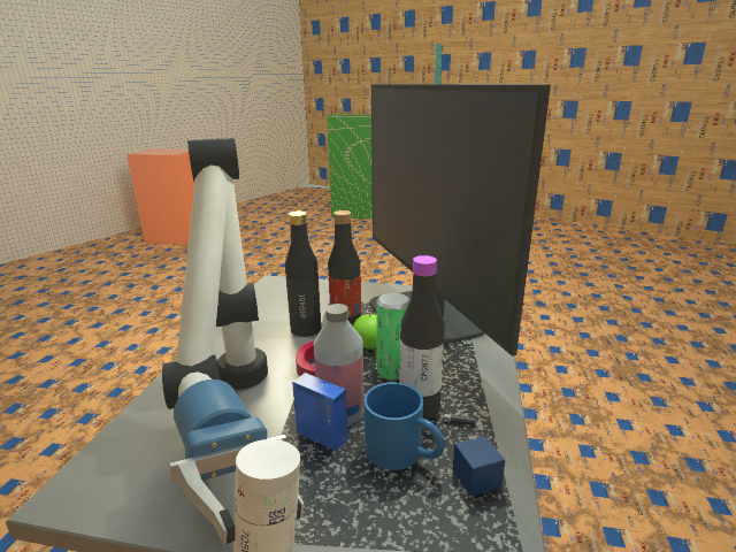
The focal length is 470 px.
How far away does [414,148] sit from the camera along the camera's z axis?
871mm

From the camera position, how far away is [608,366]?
1.992m

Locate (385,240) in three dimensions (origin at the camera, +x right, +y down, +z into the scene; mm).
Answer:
(41, -81, 1083)

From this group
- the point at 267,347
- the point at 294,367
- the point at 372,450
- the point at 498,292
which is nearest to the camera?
the point at 372,450

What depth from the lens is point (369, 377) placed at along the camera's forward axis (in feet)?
2.495

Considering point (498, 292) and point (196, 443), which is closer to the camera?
point (196, 443)

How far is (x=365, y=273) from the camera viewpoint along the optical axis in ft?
9.820

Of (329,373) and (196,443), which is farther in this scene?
(329,373)

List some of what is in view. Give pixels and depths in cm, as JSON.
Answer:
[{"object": "monitor", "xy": [461, 194], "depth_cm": 73.4}, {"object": "bottle", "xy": [342, 358], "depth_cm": 61.3}, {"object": "block", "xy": [478, 466], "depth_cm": 52.8}, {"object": "can", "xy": [390, 334], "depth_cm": 71.6}]

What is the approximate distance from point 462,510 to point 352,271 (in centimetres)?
43.6

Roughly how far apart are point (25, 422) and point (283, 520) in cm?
180.8

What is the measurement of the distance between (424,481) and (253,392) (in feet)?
0.996

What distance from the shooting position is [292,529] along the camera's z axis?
393 millimetres

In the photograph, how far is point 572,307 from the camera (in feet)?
8.219

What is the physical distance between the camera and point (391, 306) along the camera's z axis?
701 mm

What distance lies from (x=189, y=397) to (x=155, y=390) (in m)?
0.247

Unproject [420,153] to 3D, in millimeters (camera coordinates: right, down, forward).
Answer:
(95, -222, 851)

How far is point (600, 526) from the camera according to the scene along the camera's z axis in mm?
1283
